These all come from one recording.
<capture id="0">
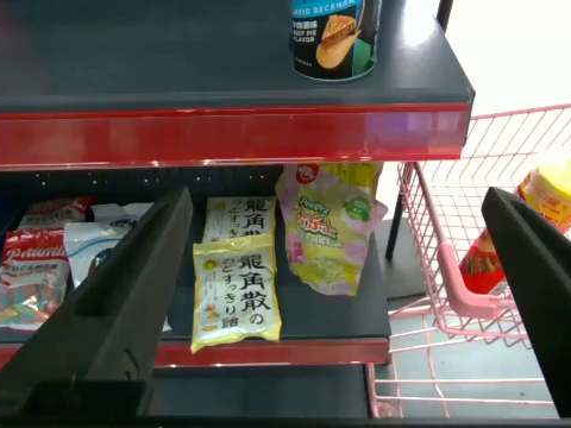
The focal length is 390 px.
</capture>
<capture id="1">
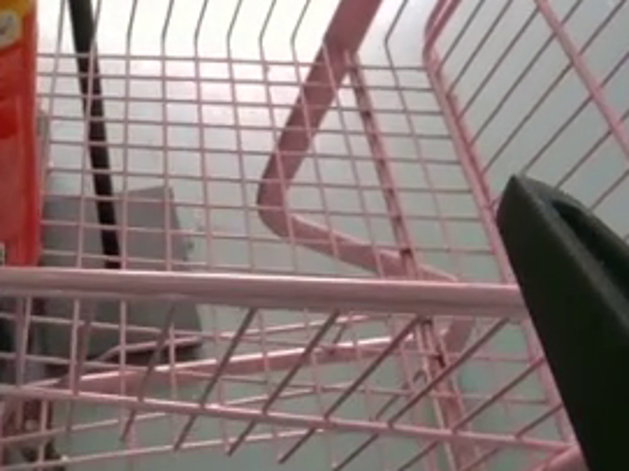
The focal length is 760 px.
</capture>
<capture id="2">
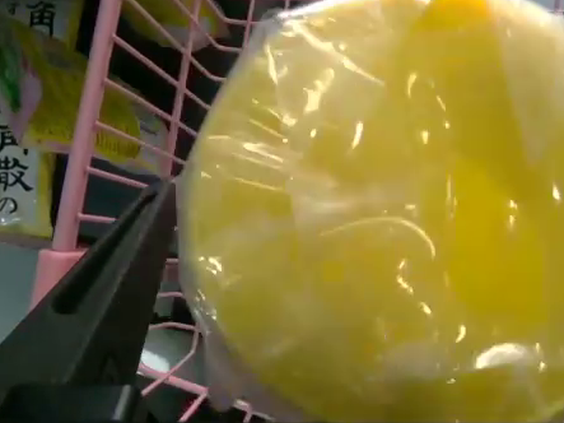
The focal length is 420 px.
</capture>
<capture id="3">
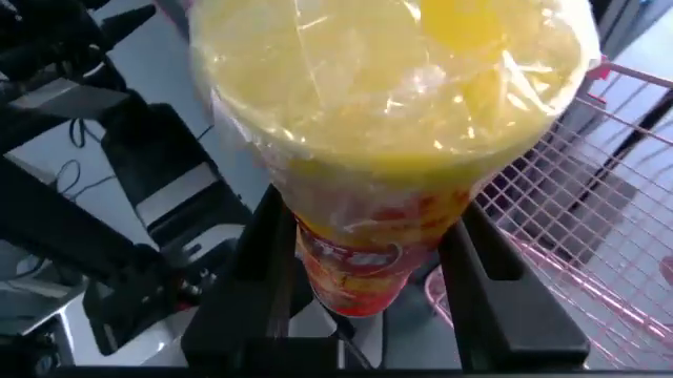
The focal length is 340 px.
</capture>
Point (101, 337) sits 38.8 cm from the camera.
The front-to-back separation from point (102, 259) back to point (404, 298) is 66.2 cm.
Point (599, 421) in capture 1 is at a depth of 10.4 cm.
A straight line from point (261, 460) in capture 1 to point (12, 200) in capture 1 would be 72.1 cm long.
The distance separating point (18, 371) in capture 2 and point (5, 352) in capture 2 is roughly 0.6 cm.
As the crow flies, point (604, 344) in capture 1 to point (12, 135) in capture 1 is 25.5 cm.
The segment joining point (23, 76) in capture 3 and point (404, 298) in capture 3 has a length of 94.3 cm.
